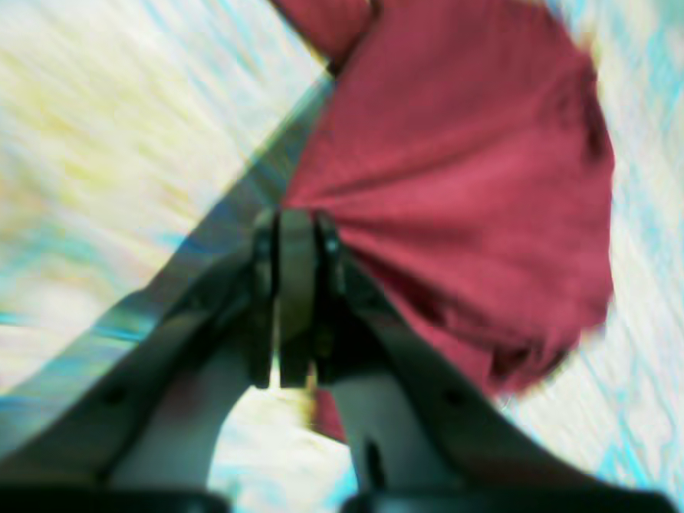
The real-world distance between pixel x=323, y=447 and pixel x=613, y=314 is approximately 342 millimetres.
Out of pixel x=234, y=82 and pixel x=47, y=311, closest to the camera is pixel x=47, y=311.
Relative to the camera, pixel x=613, y=314 sits at a depth of 430 millimetres.
